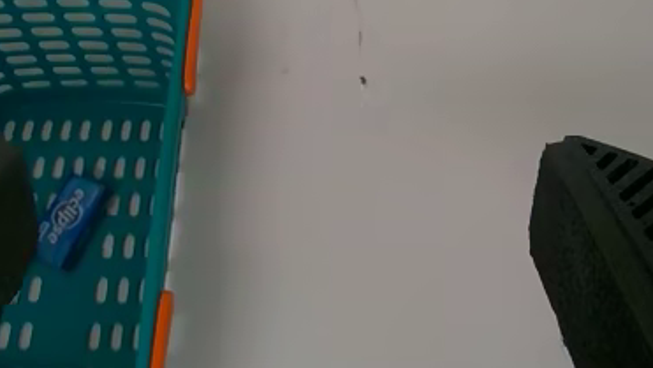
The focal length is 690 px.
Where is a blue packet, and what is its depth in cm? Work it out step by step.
Pixel: (71, 219)
Edge pixels: (45, 263), (88, 180)
Size in the image = √((88 − 45)² + (263 − 180)²) = 93 px
True size ≈ 7.6 cm
Depth = focal length × true size / size in the image = 690 × 7.6 / 93 = 56.4 cm
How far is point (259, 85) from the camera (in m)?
0.499
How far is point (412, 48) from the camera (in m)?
0.514
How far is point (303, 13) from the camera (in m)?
0.527
